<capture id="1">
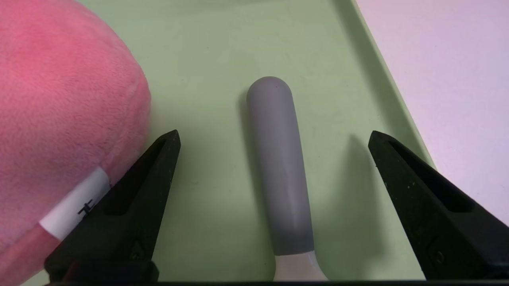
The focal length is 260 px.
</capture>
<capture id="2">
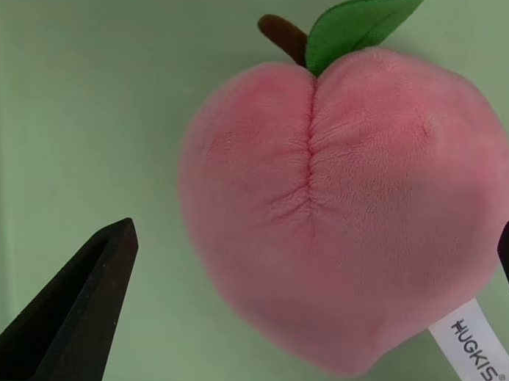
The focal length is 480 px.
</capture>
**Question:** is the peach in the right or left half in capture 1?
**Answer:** Left.

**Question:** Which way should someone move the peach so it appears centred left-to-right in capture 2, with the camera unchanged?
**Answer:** Left.

